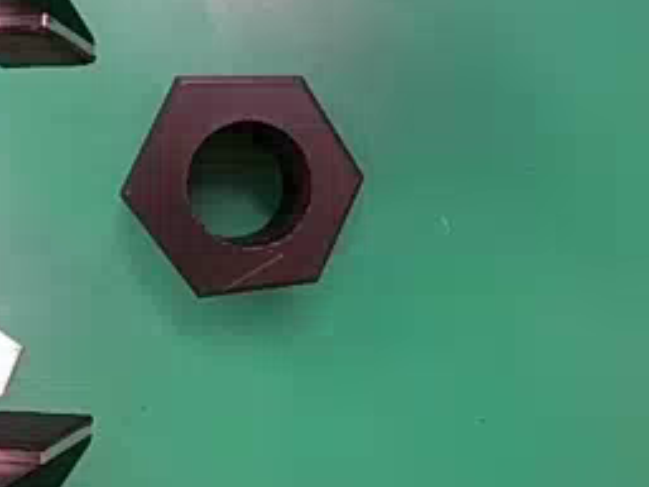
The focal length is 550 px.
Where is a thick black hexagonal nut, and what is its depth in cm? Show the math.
Pixel: (273, 258)
Edges: (195, 291), (291, 77)
Apparent span = sqrt((291 - 195)^2 + (291 - 77)^2) = 235 px
True span ≈ 9.4 cm
Distance from the camera = focal length * true span / apparent span = 550 * 9.4 / 235 = 22.0 cm
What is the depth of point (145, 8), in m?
0.246
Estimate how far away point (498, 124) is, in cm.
31.3
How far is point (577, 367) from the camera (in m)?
0.352
